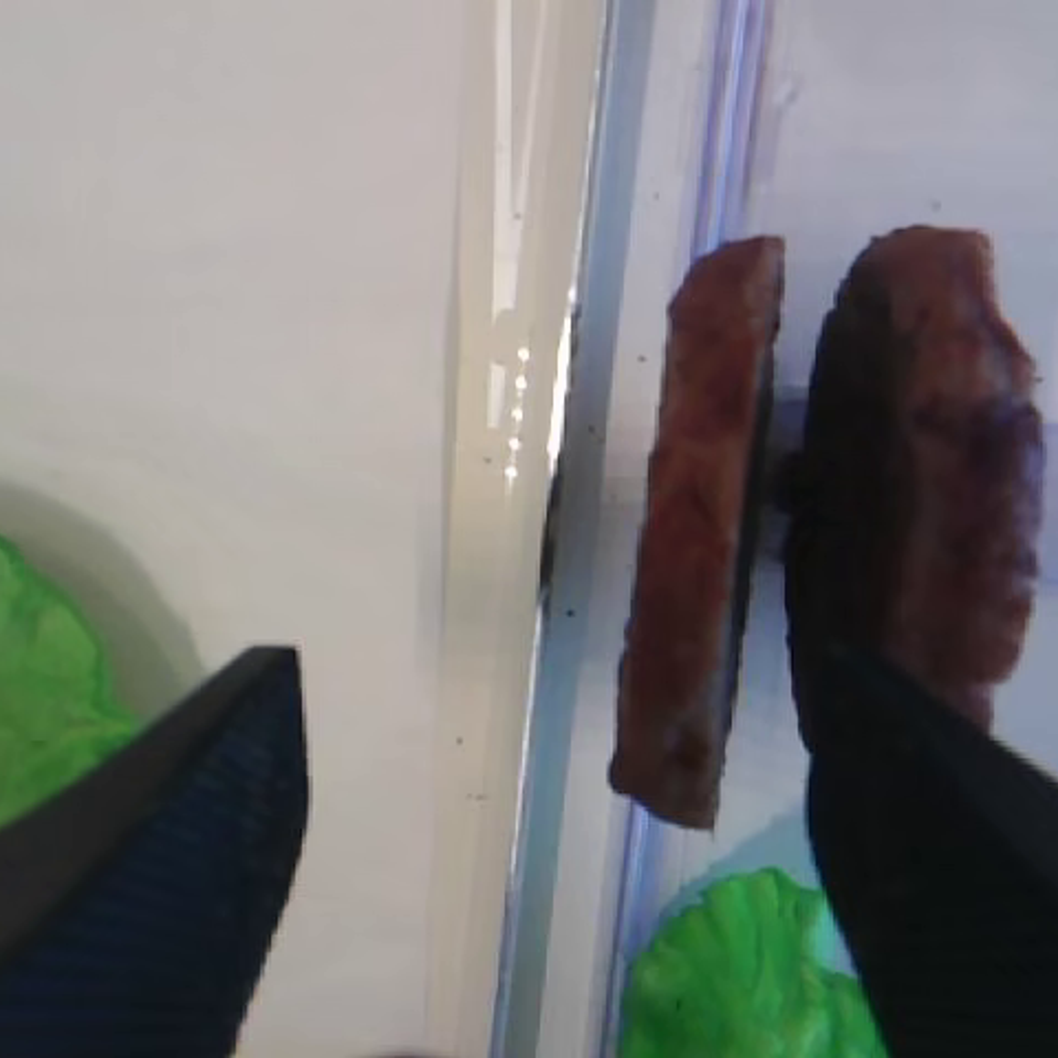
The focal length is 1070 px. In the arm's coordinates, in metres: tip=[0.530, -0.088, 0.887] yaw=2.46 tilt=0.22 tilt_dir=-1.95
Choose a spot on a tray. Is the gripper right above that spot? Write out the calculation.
Tray: at (510, 441)
Spot straight below the gripper: (586, 536)
Offset right in the image ≈ -0.016 m
Offset up in the image ≈ 0.019 m
Image right, in the arm's axes = (cos(yaw), sin(yaw)) = (cos(2.46), sin(2.46)) = (-0.777, 0.630)
Image up, in the arm's axes = (-sin(yaw), cos(yaw)) = (-0.630, -0.777)
Move = offset right × image right + offset up × image up = -0.016 × (-0.777, 0.630) + 0.019 × (-0.630, -0.777) = (0.000, -0.025) m
Goal = tip + move = (0.530, -0.088) + (0.000, -0.025) = (0.530, -0.113) m
Length of the move = √(0.000² + (-0.025)²) = 0.025 m
Lined up (within 0.02 m)? 0.025 ≥ 0.02, so no
